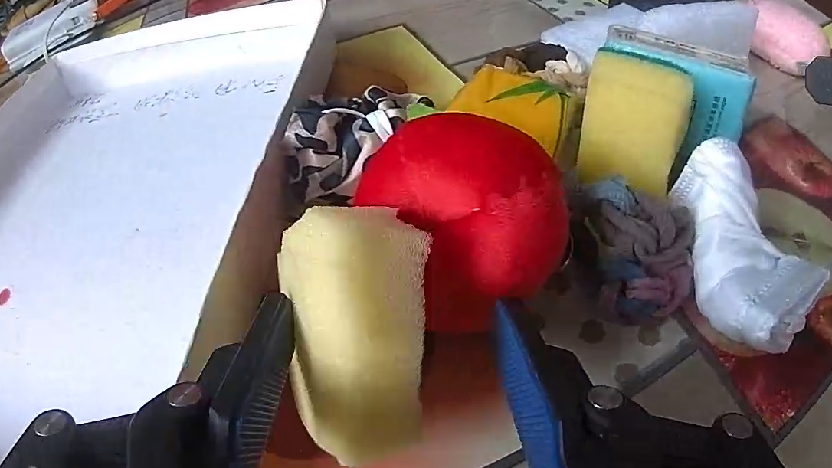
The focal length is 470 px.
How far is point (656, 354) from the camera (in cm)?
13.6
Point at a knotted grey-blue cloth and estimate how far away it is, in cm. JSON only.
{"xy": [636, 248], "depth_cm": 13.3}
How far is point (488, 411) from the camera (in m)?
0.133
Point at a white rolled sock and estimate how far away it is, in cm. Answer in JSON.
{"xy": [735, 242], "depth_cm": 12.0}
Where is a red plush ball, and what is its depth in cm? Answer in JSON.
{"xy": [470, 202], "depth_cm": 11.2}
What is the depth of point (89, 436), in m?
0.067
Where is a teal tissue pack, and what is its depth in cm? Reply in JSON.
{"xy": [715, 99], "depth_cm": 16.9}
